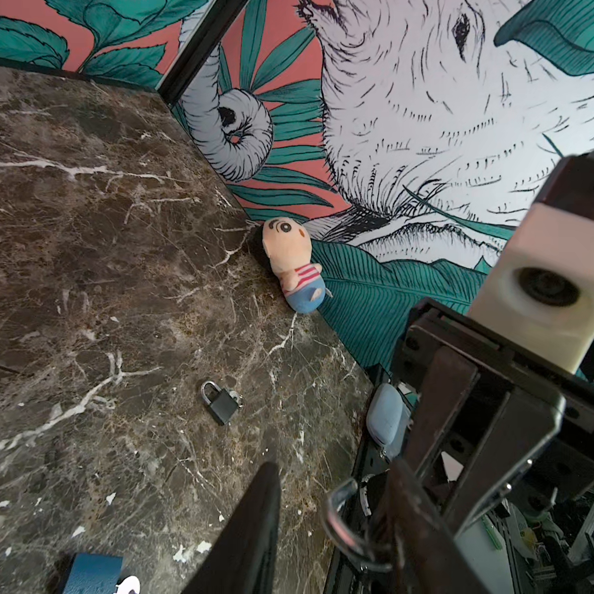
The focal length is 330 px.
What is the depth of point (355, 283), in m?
0.74
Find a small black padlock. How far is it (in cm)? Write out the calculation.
Location: (224, 405)
Opposite edges: (201, 387), (234, 413)
Apparent size = sqrt((234 - 201)**2 + (413 - 387)**2) = 42 px
True size ~ 5.0 cm
Distance = focal length * true size / apparent size = 330 * 5.0 / 42 = 39.3 cm
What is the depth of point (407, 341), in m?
0.18
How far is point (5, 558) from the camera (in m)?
0.23
